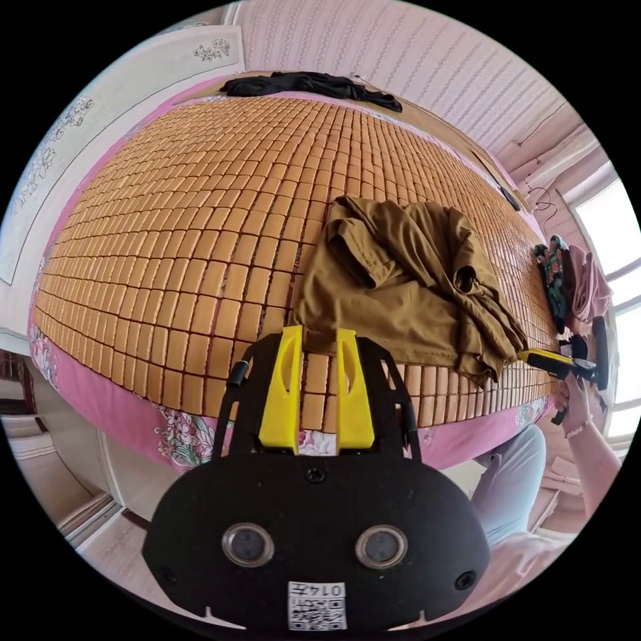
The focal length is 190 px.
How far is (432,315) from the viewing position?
239 millimetres

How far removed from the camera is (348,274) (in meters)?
0.220

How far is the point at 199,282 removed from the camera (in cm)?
18.4

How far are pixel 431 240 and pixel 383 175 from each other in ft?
0.561

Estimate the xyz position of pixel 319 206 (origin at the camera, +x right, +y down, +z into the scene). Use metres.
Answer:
(-0.005, -0.170, 0.235)

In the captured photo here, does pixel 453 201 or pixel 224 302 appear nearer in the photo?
pixel 224 302

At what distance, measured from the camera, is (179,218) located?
0.631ft

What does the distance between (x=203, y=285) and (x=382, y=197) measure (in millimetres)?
306

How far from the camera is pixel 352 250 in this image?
0.215m

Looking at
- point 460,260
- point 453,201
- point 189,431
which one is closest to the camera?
point 189,431

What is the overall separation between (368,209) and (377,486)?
302 millimetres

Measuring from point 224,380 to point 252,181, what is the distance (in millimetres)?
282

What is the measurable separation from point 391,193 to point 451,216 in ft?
0.387

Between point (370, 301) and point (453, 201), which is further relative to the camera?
point (453, 201)

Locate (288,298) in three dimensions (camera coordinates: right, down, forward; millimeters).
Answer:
(-39, -32, 204)

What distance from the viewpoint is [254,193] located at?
0.220m

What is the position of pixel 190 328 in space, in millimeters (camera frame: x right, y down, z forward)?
(-144, 2, 174)

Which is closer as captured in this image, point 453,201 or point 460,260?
point 460,260

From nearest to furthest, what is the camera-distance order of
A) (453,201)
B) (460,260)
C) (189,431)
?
1. (189,431)
2. (460,260)
3. (453,201)

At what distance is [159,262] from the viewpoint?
178mm

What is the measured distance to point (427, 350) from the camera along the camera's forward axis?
0.230 metres

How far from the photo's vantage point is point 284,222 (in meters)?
0.222

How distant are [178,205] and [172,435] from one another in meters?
0.314
